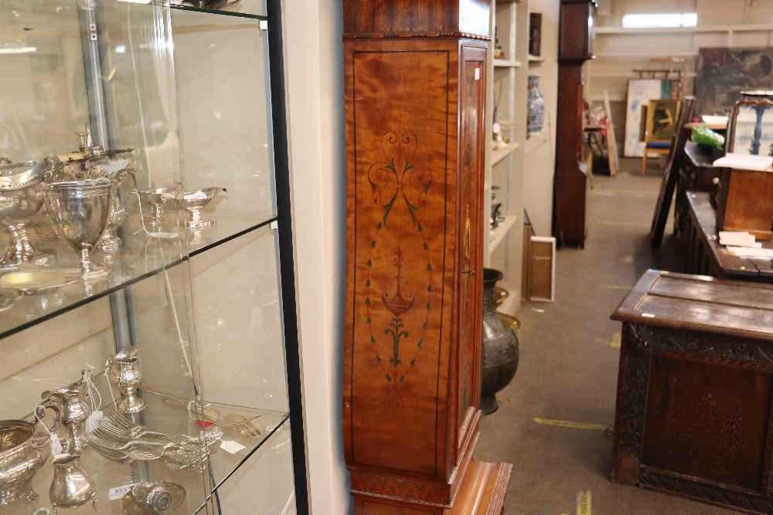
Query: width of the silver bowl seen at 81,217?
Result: Approximately 0.10 meters.
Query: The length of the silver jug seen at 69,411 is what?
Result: Approximately 0.11 meters.
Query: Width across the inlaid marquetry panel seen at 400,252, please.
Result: Approximately 0.22 meters.
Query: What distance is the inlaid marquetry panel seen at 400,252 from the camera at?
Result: Approximately 2.26 meters.
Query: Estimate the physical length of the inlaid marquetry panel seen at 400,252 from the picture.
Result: Approximately 0.89 meters.
